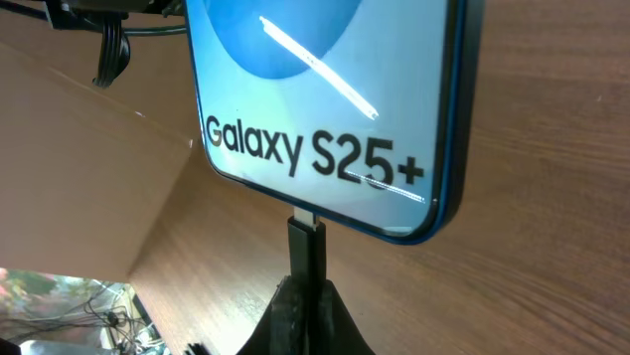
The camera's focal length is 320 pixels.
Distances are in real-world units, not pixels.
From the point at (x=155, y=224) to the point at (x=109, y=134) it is 24.9 centimetres.
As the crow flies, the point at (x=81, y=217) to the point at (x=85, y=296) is 169.2 centimetres.
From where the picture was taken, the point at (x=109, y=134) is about 70.2 centimetres away.
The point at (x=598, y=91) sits 36.0 centimetres from the camera.
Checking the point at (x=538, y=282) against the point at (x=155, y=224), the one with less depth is the point at (x=538, y=282).
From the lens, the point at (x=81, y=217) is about 70.9 centimetres away.
